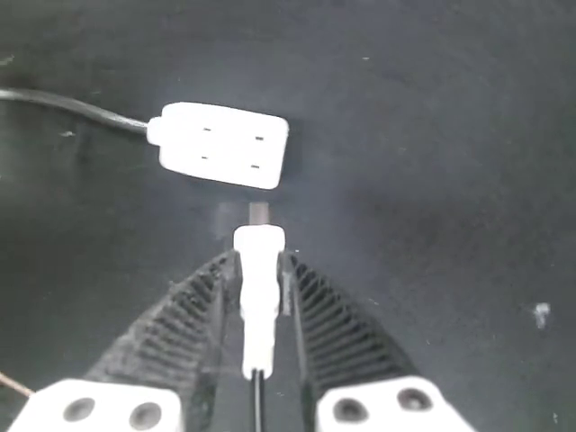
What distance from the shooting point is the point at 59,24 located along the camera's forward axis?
0.173m

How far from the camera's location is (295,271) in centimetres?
12.0

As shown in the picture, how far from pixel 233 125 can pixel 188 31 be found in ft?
0.149

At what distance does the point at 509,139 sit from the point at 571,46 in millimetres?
45

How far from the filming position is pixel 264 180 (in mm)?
175

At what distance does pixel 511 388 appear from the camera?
0.218 m

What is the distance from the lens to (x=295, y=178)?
0.189 metres

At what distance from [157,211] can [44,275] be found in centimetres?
6.9

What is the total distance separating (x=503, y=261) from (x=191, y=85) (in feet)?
0.549

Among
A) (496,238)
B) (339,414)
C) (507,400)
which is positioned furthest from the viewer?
(507,400)

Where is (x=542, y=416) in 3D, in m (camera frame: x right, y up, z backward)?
(0.142, -0.113, -0.223)

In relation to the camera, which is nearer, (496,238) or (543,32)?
(543,32)

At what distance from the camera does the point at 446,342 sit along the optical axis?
0.211m

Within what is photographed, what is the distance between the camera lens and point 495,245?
0.196 m

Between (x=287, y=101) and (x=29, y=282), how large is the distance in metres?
0.158

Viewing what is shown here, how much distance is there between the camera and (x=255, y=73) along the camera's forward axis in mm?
177

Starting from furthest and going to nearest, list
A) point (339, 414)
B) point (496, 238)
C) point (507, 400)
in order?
point (507, 400) → point (496, 238) → point (339, 414)

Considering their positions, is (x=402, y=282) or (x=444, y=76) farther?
(x=402, y=282)

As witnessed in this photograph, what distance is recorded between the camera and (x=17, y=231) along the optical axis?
20.0cm

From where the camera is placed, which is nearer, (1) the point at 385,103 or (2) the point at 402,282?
(1) the point at 385,103

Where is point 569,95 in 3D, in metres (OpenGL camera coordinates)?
(0.123, 0.049, -0.176)

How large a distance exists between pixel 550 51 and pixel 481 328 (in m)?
0.133

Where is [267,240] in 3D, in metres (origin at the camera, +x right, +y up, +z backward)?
(-0.005, -0.010, -0.131)
